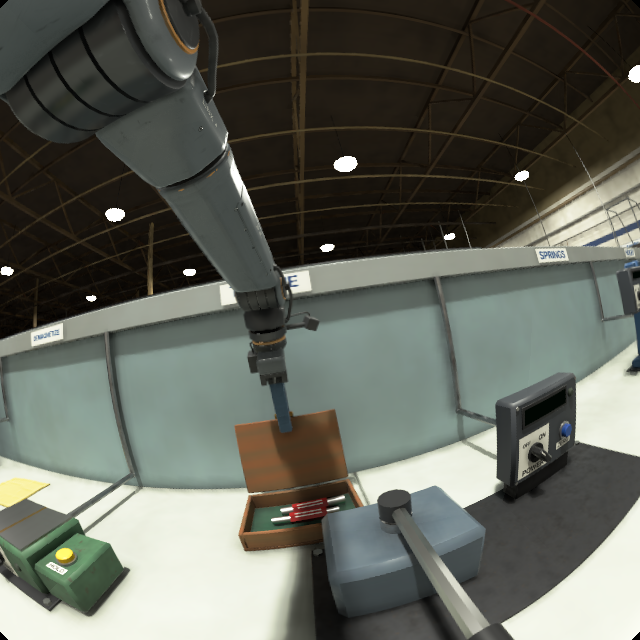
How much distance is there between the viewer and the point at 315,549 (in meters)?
0.33

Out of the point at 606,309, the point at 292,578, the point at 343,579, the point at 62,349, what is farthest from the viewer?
the point at 606,309

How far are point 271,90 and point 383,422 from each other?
27.977ft

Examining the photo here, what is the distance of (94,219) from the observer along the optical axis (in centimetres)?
869.2

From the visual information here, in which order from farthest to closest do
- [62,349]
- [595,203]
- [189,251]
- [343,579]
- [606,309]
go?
[189,251]
[595,203]
[606,309]
[62,349]
[343,579]

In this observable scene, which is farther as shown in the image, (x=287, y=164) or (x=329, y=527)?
(x=287, y=164)

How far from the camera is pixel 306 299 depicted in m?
0.65

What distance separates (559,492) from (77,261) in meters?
19.18

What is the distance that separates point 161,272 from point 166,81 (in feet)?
68.25

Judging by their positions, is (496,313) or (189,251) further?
(189,251)

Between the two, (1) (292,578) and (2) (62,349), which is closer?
(1) (292,578)

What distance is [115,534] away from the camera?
312 millimetres

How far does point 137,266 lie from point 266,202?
10.50 metres

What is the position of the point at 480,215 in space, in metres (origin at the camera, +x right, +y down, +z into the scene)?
(10.090, -6.569, 13.986)

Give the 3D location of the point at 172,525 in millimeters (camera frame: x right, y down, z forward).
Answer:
(-311, 433, 390)

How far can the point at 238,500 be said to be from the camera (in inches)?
20.41

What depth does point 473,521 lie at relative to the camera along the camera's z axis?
8.22 inches

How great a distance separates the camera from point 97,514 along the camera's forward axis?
0.37 m

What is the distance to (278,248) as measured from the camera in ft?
58.49

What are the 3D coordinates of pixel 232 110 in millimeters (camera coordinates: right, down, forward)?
(-2606, -6240, 6030)

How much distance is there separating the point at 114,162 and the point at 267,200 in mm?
7142

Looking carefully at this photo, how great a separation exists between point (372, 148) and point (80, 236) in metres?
14.41

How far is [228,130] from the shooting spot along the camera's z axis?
6827 millimetres
